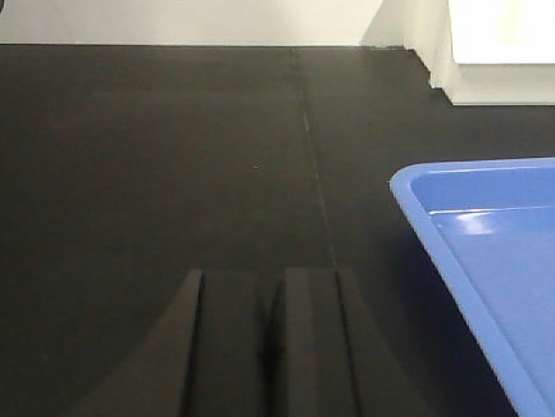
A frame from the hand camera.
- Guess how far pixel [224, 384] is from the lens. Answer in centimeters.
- Somewhere near 8.7 centimeters.
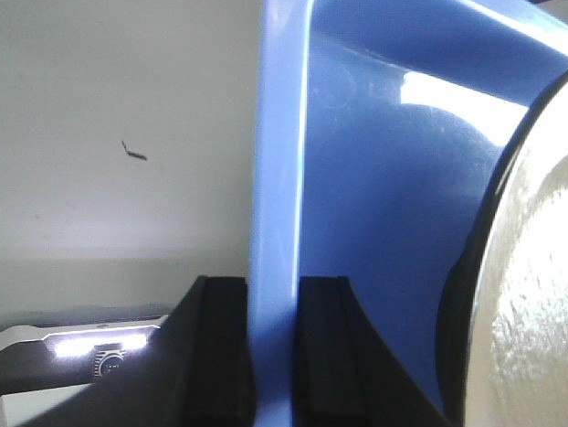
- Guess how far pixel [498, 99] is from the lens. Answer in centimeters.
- Somewhere near 22.8 centimeters.
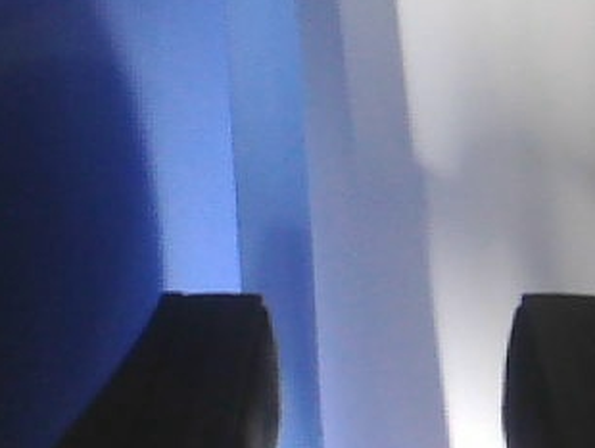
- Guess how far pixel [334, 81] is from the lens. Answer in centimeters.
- Somewhere near 18.1 centimeters.
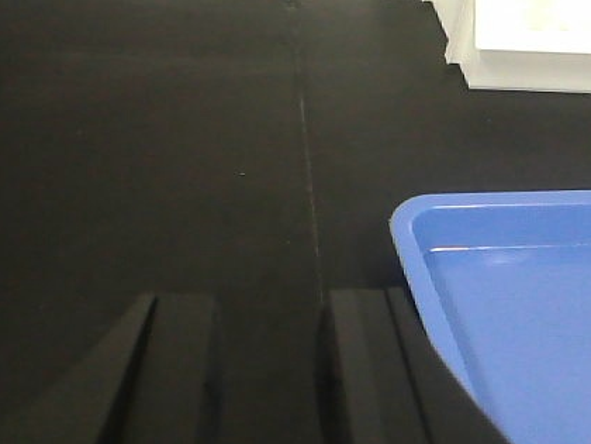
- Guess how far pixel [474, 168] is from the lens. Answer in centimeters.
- Somewhere near 54.1 centimeters.
